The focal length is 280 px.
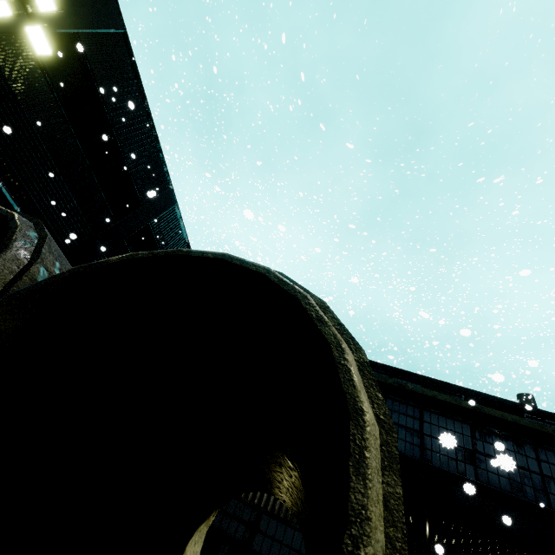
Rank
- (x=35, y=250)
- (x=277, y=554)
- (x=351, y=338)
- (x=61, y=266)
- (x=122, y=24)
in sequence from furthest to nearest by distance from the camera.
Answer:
1. (x=122, y=24)
2. (x=277, y=554)
3. (x=61, y=266)
4. (x=35, y=250)
5. (x=351, y=338)

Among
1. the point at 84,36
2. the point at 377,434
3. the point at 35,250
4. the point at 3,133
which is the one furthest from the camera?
the point at 84,36

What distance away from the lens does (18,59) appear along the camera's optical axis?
9.13 meters

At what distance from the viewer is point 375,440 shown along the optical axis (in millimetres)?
891

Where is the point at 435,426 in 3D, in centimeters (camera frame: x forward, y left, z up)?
(768, -438, -411)

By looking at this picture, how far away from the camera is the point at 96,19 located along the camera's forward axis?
10.9 m

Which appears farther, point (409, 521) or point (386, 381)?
point (386, 381)

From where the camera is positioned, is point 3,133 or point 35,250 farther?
point 3,133

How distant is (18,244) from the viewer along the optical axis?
1847 mm

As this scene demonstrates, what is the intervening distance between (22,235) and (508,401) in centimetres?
1497

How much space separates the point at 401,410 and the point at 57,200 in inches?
572

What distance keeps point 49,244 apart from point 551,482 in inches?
422

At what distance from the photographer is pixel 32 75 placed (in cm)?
955

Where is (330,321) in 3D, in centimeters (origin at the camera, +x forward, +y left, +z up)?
(134, -26, -21)

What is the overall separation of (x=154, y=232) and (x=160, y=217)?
101 centimetres

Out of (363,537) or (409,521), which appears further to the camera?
(409,521)

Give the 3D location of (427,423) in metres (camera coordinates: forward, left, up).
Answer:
(7.73, -4.17, -4.07)

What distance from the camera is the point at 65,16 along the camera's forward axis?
9.91 metres

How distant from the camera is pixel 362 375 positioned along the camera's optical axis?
112cm

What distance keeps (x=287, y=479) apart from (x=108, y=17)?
16.8m

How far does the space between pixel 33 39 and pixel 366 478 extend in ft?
41.7

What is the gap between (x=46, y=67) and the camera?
32.3 feet

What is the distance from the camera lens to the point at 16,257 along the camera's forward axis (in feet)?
5.83
